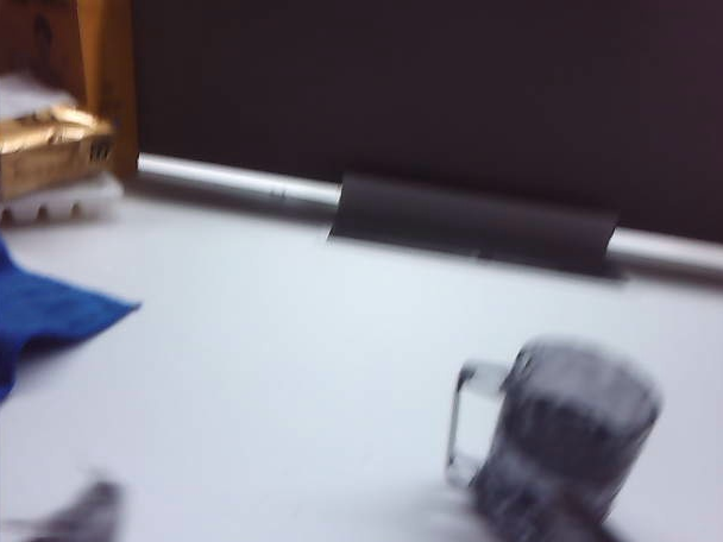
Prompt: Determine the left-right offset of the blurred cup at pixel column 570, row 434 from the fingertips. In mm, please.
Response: 99 mm to the right

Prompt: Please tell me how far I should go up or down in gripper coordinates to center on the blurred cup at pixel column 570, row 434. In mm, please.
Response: 112 mm down

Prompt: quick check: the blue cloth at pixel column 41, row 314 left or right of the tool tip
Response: Left

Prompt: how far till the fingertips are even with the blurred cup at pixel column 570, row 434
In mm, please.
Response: 132 mm

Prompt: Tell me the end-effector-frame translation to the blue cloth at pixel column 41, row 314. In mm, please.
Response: 255 mm to the left, 140 mm down and 285 mm forward

